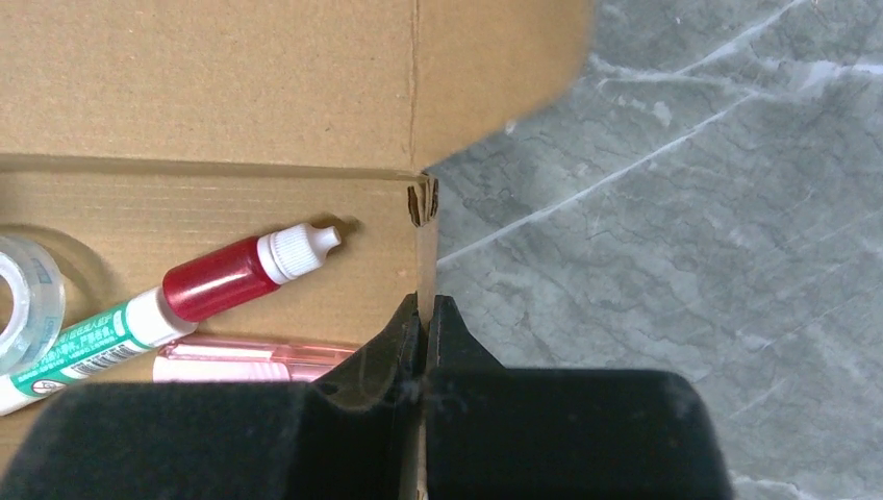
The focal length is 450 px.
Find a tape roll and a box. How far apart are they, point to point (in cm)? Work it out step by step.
Tape roll: at (28, 268), depth: about 15.0 cm
Box: at (212, 122), depth: about 14.4 cm
Gap across the image: about 8.0 cm
Depth gap = 15.0 - 14.4 = 0.6 cm
Distance = sqrt(gap across the image^2 + depth gap^2) = sqrt(8.0^2 + 0.6^2) = 8.0 cm
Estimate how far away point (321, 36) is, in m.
0.14
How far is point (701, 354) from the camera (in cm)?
18.9
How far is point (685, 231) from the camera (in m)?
0.17
